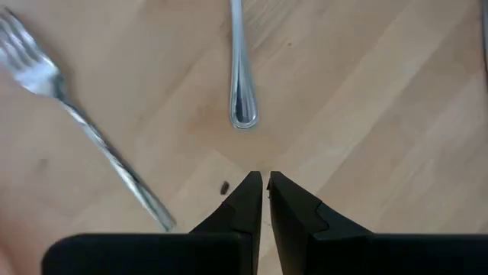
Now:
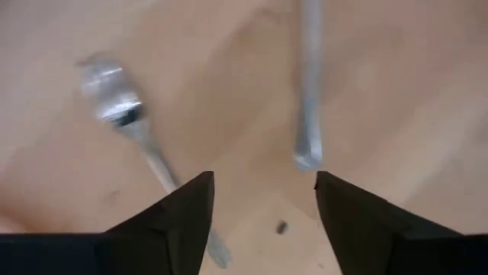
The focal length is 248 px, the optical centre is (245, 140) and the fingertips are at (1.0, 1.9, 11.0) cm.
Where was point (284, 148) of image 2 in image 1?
[218, 107]
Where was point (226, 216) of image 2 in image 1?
[163, 181]
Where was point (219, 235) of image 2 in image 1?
[158, 199]
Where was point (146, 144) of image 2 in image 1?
[69, 106]
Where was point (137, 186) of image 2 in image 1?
[67, 150]
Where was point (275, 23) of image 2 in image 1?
out of view
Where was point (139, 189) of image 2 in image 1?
[70, 153]
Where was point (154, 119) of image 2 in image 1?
[73, 81]
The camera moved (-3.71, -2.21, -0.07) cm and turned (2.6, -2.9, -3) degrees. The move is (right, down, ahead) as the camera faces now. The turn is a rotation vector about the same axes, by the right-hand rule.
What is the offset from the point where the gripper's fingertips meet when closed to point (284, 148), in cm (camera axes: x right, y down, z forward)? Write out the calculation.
Same point in image 1: (218, 107)
Lens distortion: small
With the camera's turn undone = (218, 107) rotated by (-2.6, 2.9, 3) degrees = (232, 117)
Parallax in x = 232 − 284 = -52 px
Pixels from centre = 232 − 245 = -13 px
Depth = (focal length × move right − pixels from centre × move ahead) / parallax = (248 × (-3.71) − (-13) × (-0.07)) / (-52) = (-920.08 − 0.91) / (-52) = -920.99 / (-52) = 17.7 cm
Right of the camera = (x − centre x) × depth / focal length = (284 − 245) × 17.7 / 248 = 2.8 cm
Down from the camera = (y − centre y) × depth / focal length = (148 − 140) × 17.7 / 248 = 0.6 cm
From the fingertips = (right, down, depth) − fingertips = (2.8, 0.6, 17.7) − (1.0, 1.9, 11.0) = (1.8, -1.3, 6.7) cm
Between the fingers? no
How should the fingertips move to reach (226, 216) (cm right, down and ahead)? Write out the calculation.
Same point in image 1: (163, 181)
Lens distortion: small
With the camera's turn undone = (163, 181) rotated by (-2.6, 2.9, 3) degrees = (174, 188)
Parallax in x = 174 − 226 = -52 px
Pixels from centre = 174 − 245 = -71 px
Depth = (focal length × move right − pixels from centre × move ahead) / parallax = (248 × (-3.71) − (-71) × (-0.07)) / (-52) = (-920.08 − 4.97) / (-52) = -925.05 / (-52) = 17.8 cm
Right of the camera = (x − centre x) × depth / focal length = (226 − 245) × 17.8 / 248 = -1.4 cm
Down from the camera = (y − centre y) × depth / focal length = (216 − 140) × 17.8 / 248 = 5.5 cm
From the fingertips = (right, down, depth) − fingertips = (-1.4, 5.5, 17.8) − (1.0, 1.9, 11.0) = (-2.4, 3.6, 6.8) cm
Between the fingers? no
